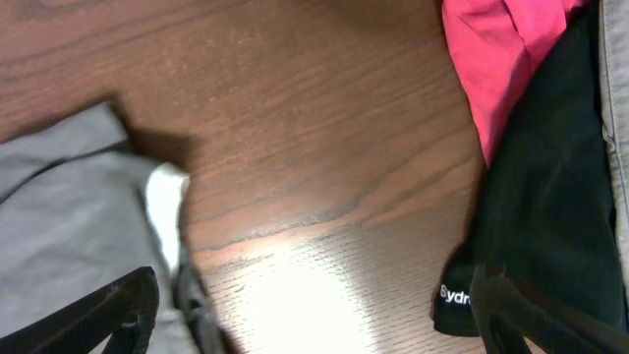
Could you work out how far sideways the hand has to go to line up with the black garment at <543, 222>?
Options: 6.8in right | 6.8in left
6.8in right
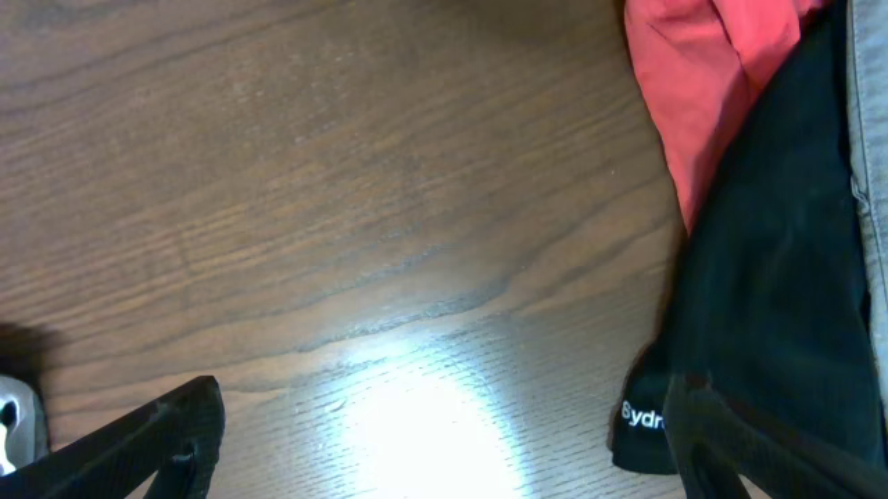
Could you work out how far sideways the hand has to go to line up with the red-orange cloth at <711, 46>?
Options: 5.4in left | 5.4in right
5.4in right
